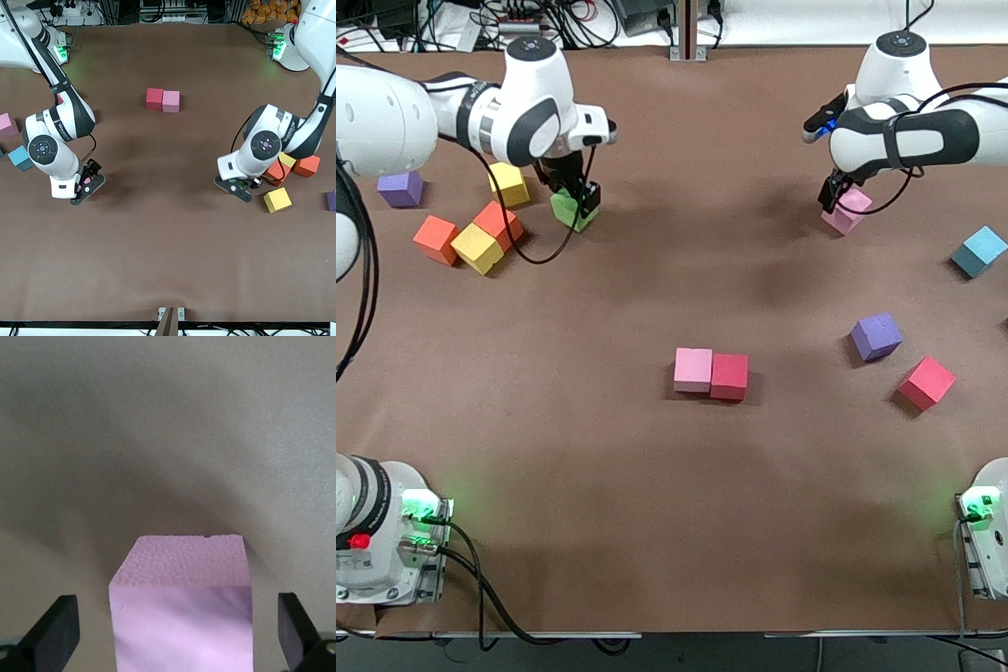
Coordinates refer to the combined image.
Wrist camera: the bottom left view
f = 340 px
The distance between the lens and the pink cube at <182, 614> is 138 millimetres.
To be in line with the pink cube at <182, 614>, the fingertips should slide 3 millimetres right.
